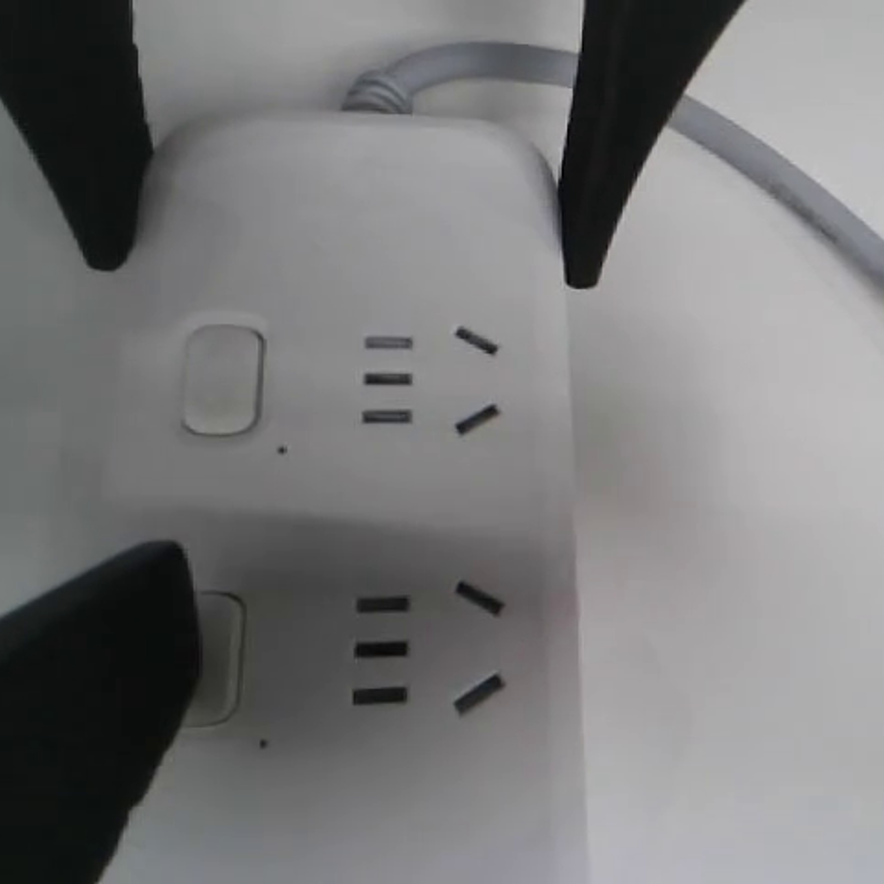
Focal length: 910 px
If the gripper must move toward the switch at [223, 652], should it shift left or right in the camera image?
Answer:
left
Once the picture is rotated 180 degrees, which would have the larger top-origin y pixel value, the switch at [223, 652] or the strip at [339, 205]?
Answer:
the strip
